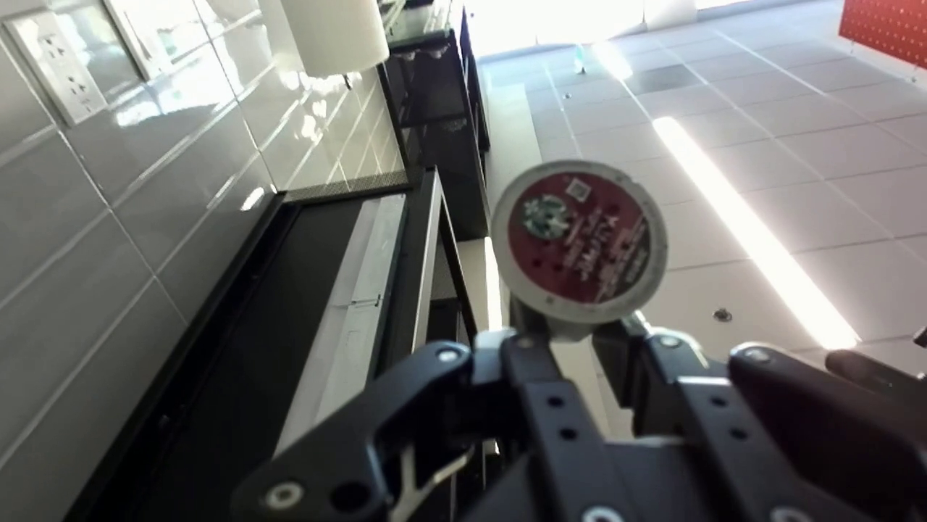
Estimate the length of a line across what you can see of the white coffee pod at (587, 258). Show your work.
Actual span ~ 4.5 cm
Edges: (541, 164), (617, 319)
Apparent span = sqrt((617 - 541)**2 + (319 - 164)**2) = 173 px
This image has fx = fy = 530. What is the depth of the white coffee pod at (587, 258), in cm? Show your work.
Distance from the camera = focal length * actual span / apparent span = 530 * 4.5 / 173 = 13.8 cm
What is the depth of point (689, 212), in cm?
246.1
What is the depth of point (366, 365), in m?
0.61
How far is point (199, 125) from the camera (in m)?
0.81
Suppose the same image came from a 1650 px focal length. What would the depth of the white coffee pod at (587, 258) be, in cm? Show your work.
Distance from the camera = focal length * actual span / apparent span = 1650 * 4.5 / 173 = 42.9 cm
